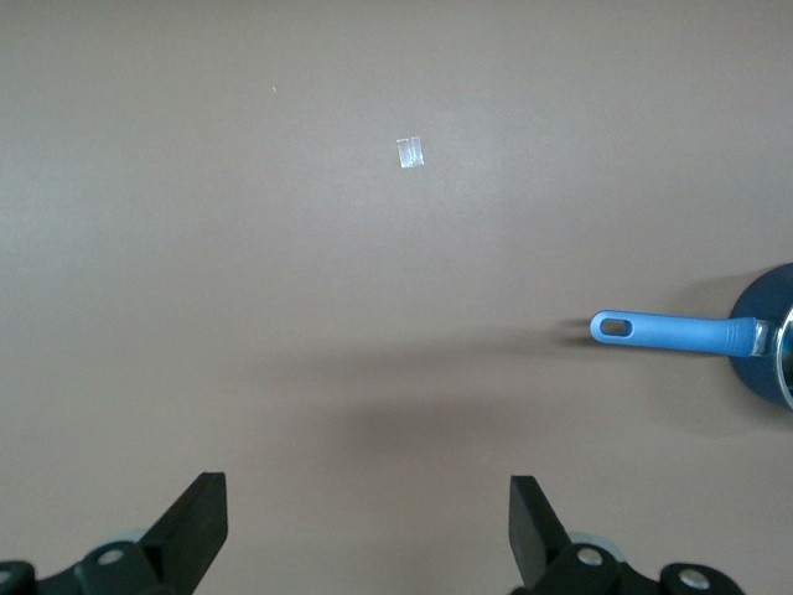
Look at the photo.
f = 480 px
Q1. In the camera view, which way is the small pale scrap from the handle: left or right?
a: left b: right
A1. a

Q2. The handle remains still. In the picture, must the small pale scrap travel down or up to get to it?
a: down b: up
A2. a

